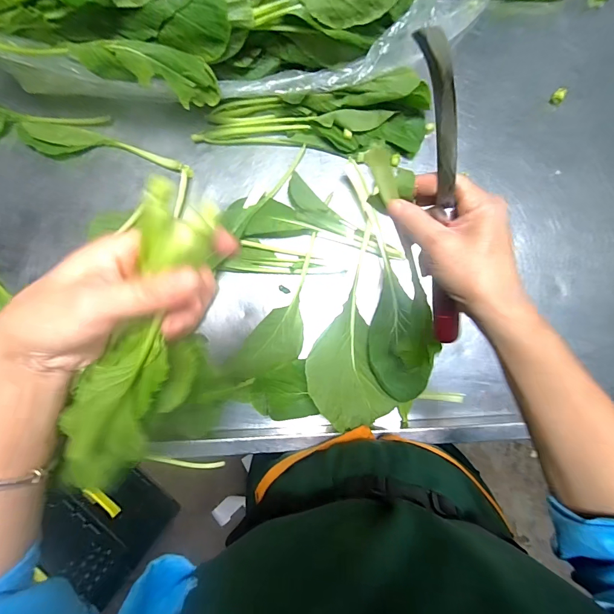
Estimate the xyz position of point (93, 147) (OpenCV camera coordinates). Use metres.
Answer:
(-0.320, -0.240, 0.529)

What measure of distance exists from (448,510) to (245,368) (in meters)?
0.286

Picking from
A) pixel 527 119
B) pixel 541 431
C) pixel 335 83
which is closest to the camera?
pixel 541 431

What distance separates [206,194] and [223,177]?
35 millimetres

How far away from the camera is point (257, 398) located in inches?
18.93

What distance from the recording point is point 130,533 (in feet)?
3.502

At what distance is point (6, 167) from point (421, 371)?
2.203 feet

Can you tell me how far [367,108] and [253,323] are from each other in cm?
34.0

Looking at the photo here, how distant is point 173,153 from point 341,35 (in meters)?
0.282

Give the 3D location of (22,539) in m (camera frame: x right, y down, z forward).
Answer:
(-0.191, 0.157, 0.237)

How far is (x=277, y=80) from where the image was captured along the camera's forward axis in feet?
1.515

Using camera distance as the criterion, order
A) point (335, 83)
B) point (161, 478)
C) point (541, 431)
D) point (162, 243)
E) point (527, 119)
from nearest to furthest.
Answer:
point (162, 243), point (541, 431), point (335, 83), point (527, 119), point (161, 478)

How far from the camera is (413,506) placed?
0.276 metres

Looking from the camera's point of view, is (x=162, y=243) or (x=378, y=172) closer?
(x=162, y=243)

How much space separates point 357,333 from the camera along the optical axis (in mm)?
476

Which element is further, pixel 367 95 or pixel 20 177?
pixel 20 177

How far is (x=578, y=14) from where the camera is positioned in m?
0.528

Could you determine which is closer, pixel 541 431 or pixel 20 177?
pixel 541 431

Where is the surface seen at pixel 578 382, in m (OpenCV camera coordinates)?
(0.183, 0.051, 0.237)

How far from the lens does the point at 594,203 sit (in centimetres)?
49.6

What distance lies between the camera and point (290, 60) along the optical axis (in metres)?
0.461

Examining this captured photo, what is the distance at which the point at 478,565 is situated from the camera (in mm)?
214

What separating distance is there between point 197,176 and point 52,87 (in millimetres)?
229
